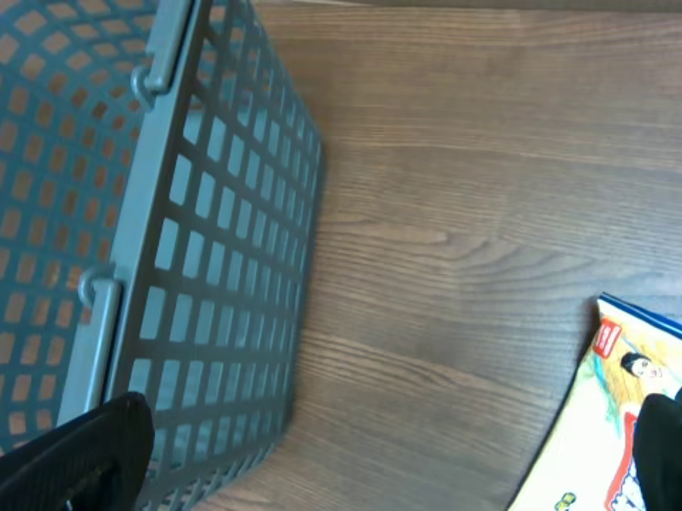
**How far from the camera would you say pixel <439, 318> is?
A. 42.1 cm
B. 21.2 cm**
A. 42.1 cm

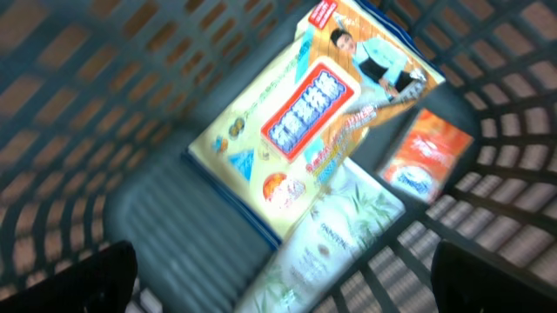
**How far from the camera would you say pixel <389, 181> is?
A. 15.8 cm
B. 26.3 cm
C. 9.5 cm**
B. 26.3 cm

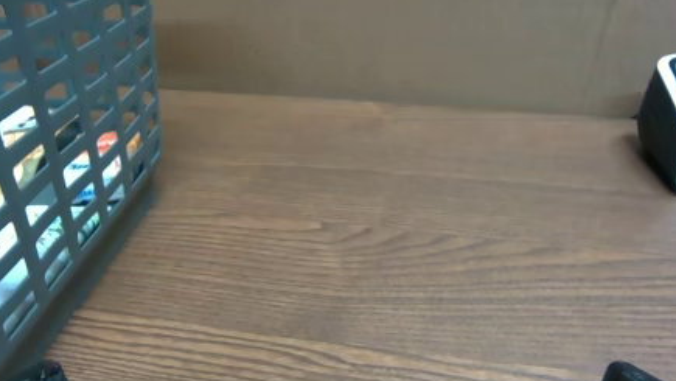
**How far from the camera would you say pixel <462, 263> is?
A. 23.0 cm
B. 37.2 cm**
B. 37.2 cm

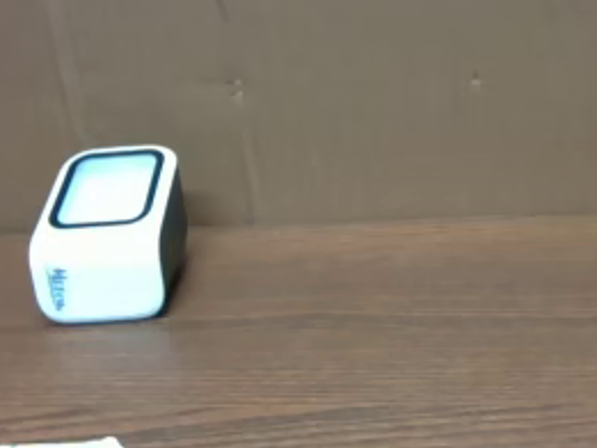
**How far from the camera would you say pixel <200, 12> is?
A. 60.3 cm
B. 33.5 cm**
A. 60.3 cm

